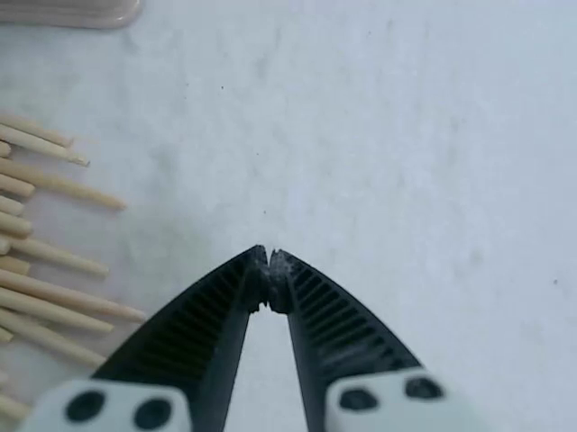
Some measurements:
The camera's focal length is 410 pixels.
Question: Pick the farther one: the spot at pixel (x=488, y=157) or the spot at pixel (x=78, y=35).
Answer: spot at pixel (x=488, y=157)

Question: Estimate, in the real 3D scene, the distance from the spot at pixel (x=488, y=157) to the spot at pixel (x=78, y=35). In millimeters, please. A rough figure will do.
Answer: 195

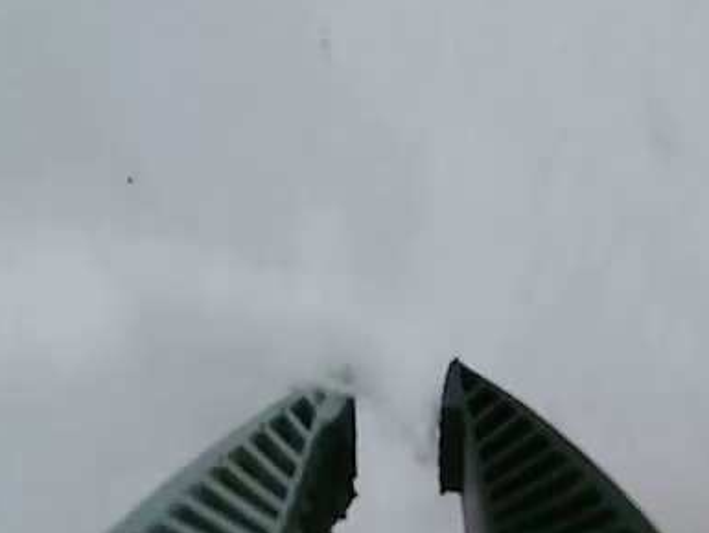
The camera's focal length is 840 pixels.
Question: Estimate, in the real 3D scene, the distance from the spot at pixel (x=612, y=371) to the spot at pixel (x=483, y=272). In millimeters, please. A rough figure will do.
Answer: 34

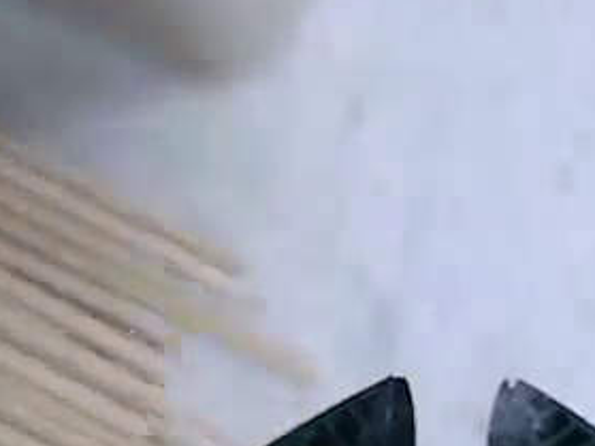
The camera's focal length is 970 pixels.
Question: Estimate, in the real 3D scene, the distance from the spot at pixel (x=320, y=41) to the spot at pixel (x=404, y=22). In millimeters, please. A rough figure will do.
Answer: 22

